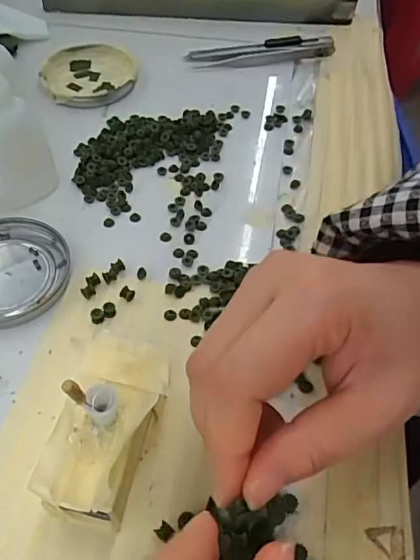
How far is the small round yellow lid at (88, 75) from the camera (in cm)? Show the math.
Opposite edges: (40, 81), (138, 66)
Real size ≈ 8.3 cm
Apparent size = √((138 - 40)² + (81 - 66)²) = 99 px
Focal length ≈ 500 px
Depth = focal length · real size / apparent size = 500 · 8.3 / 99 = 41.9 cm
